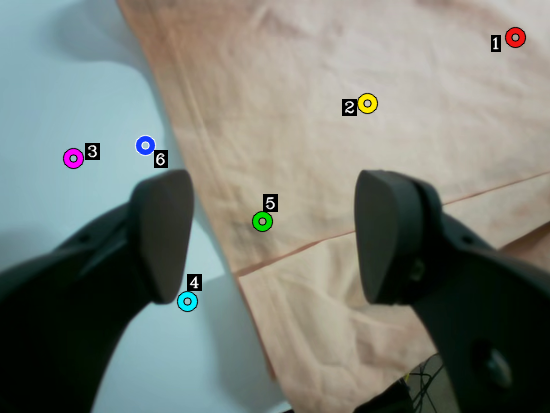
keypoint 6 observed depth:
7.8 in
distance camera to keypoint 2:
8.0 in
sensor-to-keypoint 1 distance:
8.4 in
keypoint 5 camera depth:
8.0 in
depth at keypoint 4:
8.2 in
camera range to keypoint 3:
7.7 in
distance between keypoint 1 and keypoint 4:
11.4 in
